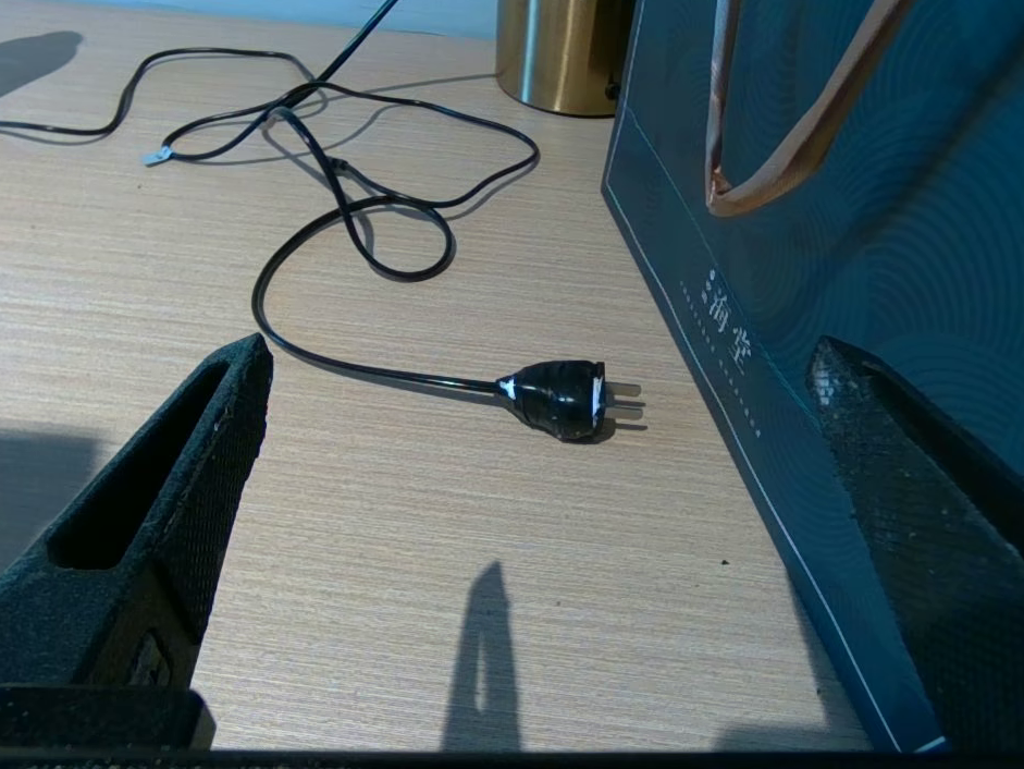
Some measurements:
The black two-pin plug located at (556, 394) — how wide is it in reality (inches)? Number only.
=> 1.3
